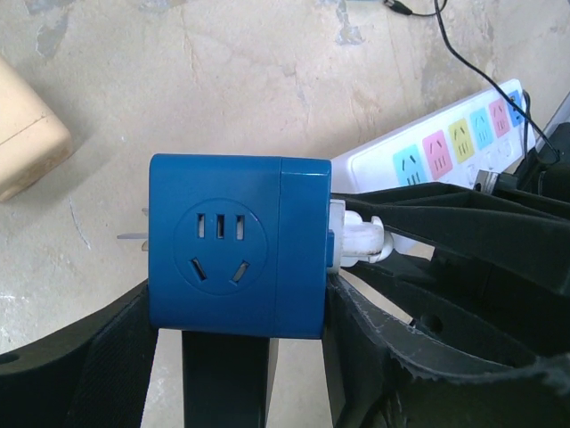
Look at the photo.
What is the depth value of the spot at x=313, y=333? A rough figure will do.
Approximately 120 mm.
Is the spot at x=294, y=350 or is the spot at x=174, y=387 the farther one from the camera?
The more distant is the spot at x=294, y=350.
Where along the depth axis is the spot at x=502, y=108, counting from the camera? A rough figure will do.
I'd estimate 434 mm.
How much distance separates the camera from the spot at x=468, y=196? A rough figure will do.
Close to 183 mm.
